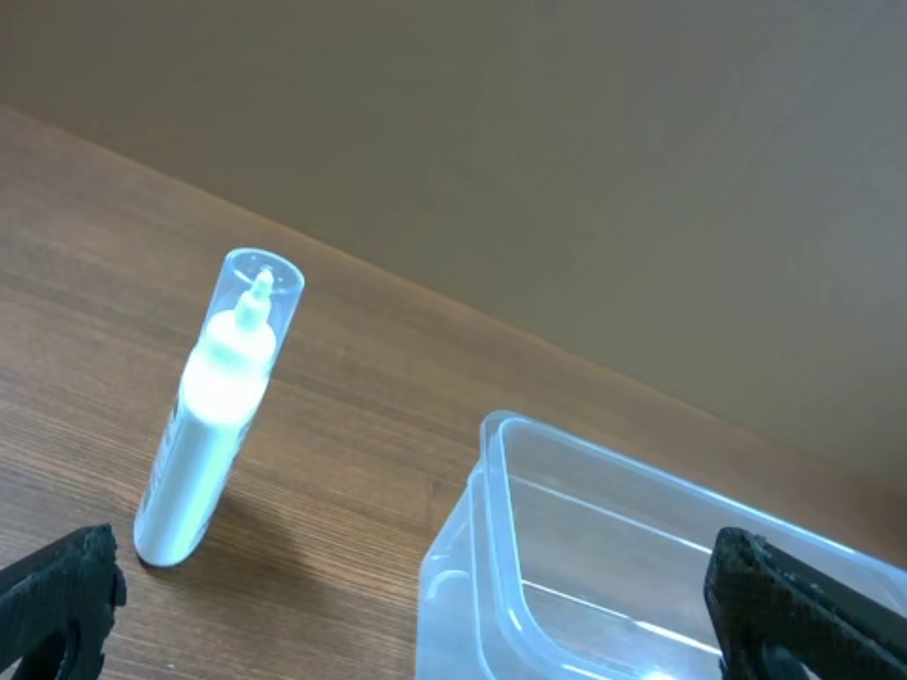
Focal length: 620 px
Is the separation between the container at (569, 556) and the tool tip below 100mm? Return a boolean. -> False
Is the separation between the bottle at (257, 289) and the tool tip below 300mm? Return a boolean. -> True
